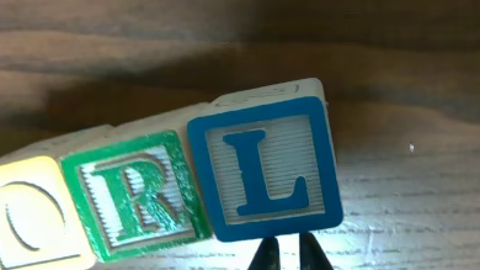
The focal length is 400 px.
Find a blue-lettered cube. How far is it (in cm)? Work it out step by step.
Pixel: (261, 146)
Opposite edges: (197, 173), (333, 150)
Apparent span = sqrt((333 - 197)^2 + (173 - 150)^2) = 138 px
Actual span ≈ 3.0 cm
Distance = focal length * actual span / apparent span = 400 * 3.0 / 138 = 8.7 cm
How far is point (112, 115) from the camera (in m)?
0.119
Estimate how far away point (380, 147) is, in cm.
11.4
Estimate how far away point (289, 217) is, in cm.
8.9
